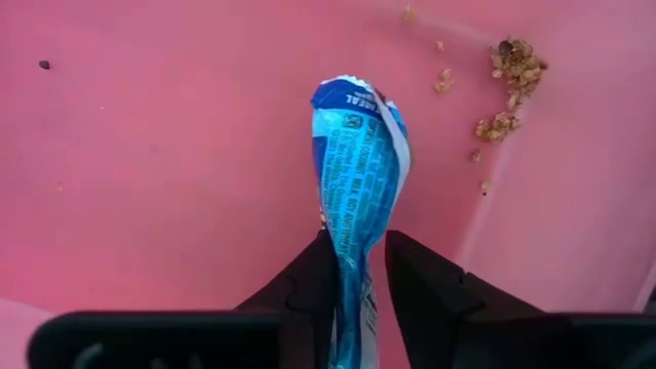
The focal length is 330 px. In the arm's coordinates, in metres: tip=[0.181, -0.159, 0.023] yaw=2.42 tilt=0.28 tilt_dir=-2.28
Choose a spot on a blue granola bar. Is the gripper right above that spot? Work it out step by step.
Blue granola bar: pixel (357, 175)
Spot straight below the gripper: (361, 242)
Error right in the image ≈ -0.003 m
Error up in the image ≈ 0.024 m
Image right, in the arm's axes = (cos(yaw), sin(yaw)) = (cos(2.42), sin(2.42)) = (-0.751, 0.661)
Image up, in the arm's axes = (-sin(yaw), cos(yaw)) = (-0.661, -0.751)
Move = error right × image right + error up × image up = -0.003 × (-0.751, 0.661) + 0.024 × (-0.661, -0.751) = (-0.014, -0.020) m
Goal = tip + move = (0.181, -0.159) + (-0.014, -0.020) = (0.167, -0.179) m
Distance to move = √((-0.014)² + (-0.020)²) = 0.024 m
Lined up (within 0.02 m)? 0.024 ≥ 0.02, so no
